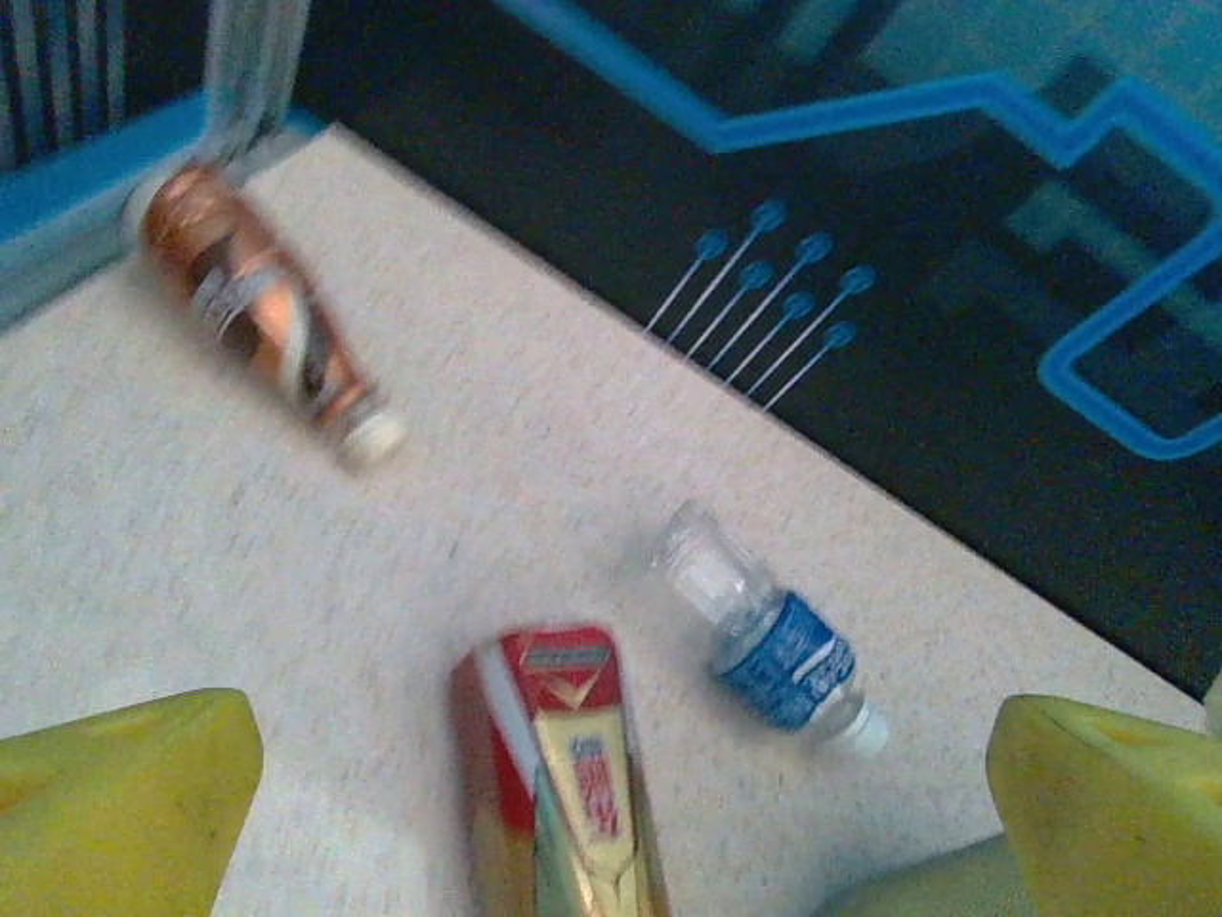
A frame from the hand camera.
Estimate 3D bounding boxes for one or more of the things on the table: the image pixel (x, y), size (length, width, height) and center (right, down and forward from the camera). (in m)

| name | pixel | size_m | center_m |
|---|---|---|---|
| brown plastic bottle | [218, 255] | [0.159, 0.044, 0.062] | [-0.167, -0.061, 0.357] |
| clear plastic water bottle | [772, 650] | [0.158, 0.045, 0.061] | [0.073, 0.104, 0.391] |

